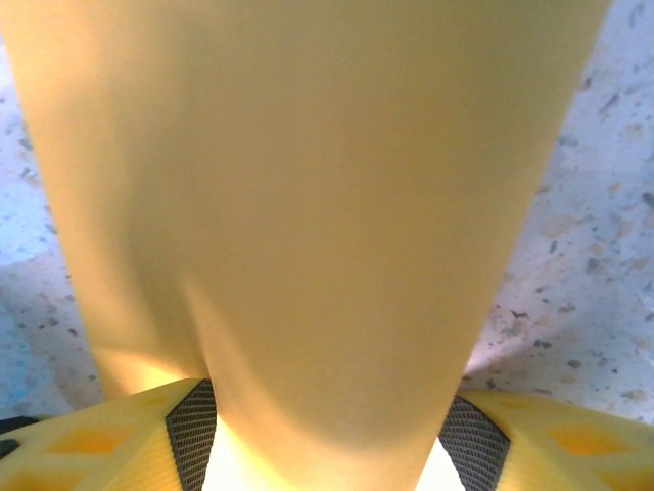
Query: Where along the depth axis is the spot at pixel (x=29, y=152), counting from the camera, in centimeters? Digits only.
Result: 8
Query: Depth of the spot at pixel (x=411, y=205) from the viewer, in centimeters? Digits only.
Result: 6
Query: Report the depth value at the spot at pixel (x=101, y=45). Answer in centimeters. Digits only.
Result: 6
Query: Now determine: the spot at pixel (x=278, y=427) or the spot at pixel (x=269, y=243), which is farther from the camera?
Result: spot at pixel (x=278, y=427)
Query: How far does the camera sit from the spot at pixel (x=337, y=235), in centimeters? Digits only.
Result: 7
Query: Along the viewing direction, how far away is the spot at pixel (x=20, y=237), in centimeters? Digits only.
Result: 9
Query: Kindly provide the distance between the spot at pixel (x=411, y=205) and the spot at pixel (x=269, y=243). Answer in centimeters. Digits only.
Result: 3
